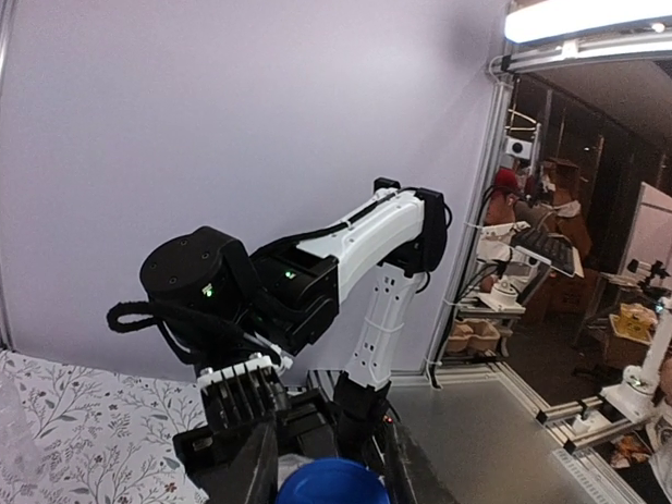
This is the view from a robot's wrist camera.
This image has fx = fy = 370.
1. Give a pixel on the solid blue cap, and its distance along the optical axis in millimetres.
330,491, 80 mm
